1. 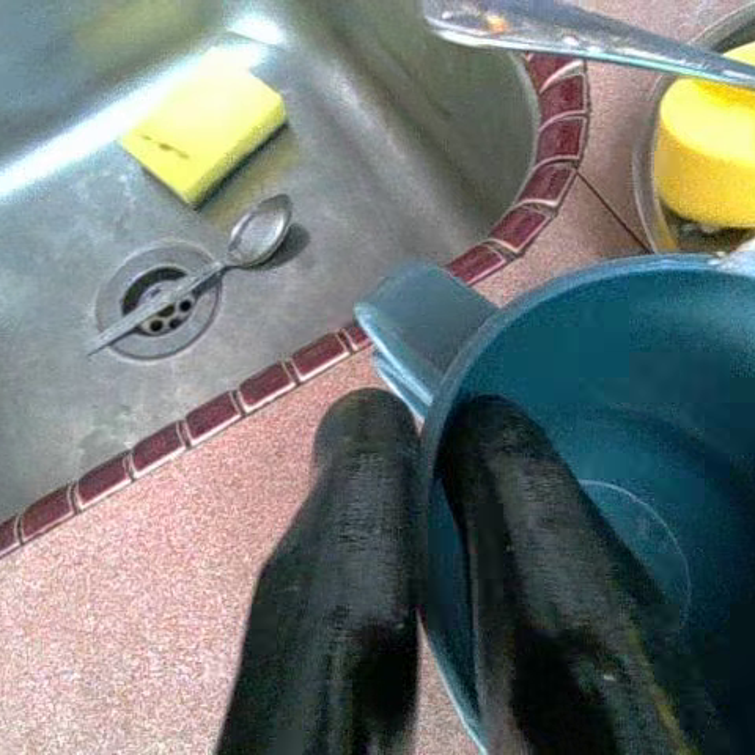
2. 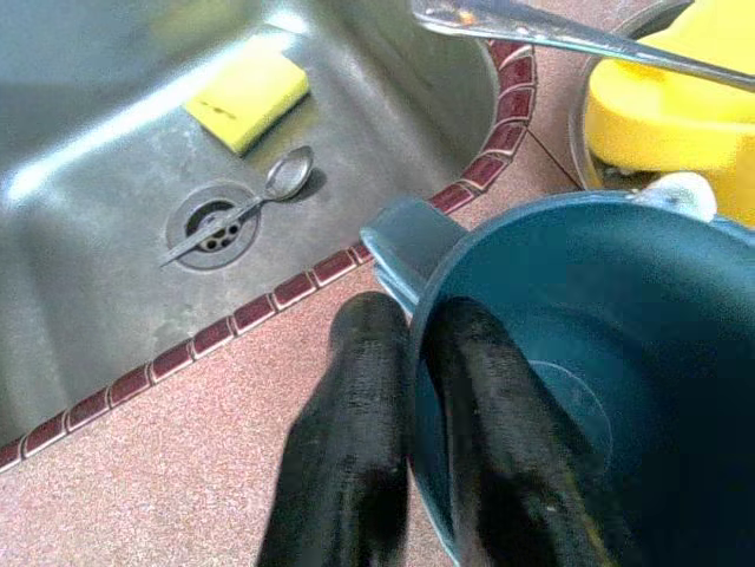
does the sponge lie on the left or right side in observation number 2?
left

